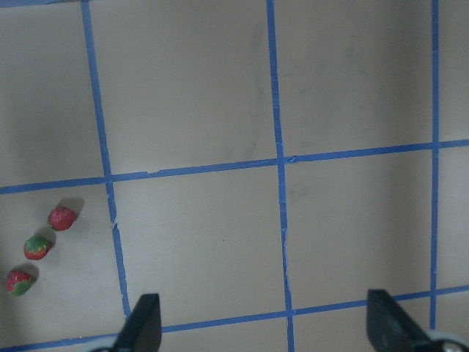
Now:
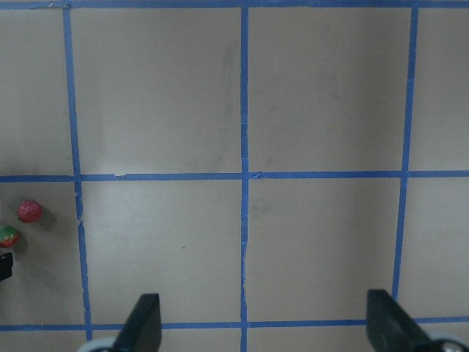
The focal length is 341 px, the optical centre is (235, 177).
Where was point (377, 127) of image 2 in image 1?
[406, 100]
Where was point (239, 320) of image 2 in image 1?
[284, 308]
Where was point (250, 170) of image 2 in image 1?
[285, 155]
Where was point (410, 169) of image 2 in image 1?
[440, 140]
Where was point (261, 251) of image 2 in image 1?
[301, 236]
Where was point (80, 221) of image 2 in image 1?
[114, 224]
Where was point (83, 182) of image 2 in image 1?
[115, 183]
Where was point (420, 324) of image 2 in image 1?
[460, 293]
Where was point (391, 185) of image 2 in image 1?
[423, 157]
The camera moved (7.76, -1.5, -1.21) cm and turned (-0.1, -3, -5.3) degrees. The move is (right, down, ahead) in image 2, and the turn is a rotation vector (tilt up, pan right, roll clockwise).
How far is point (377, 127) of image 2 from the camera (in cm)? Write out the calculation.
Match in image 1: (406, 100)
Lens distortion: small
With the camera's turn undone = (406, 100) rotated by (0.1, 3, 5.3) degrees = (436, 115)
Disparity in x = 436 - 377 = 59 px
Pixels from centre = 436 - 235 = 201 px
Depth = (focal length × move right - pixels from centre × move ahead) / disparity = (341 × 7.76 - 201 × (-1.21)) / 59 = (2646.16 - (-243.21)) / 59 = 2889.37 / 59 = 49.0 cm
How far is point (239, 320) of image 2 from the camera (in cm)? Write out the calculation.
Match in image 1: (284, 308)
Lens distortion: small
With the camera's turn undone = (284, 308) rotated by (0.1, 3, 5.3) degrees = (290, 313)
Disparity in x = 290 - 239 = 51 px
Pixels from centre = 290 - 235 = 55 px
Depth = (focal length × move right - pixels from centre × move ahead) / disparity = (341 × 7.76 - 55 × (-1.21)) / 51 = (2646.16 - (-66.55)) / 51 = 2712.71 / 51 = 53.2 cm
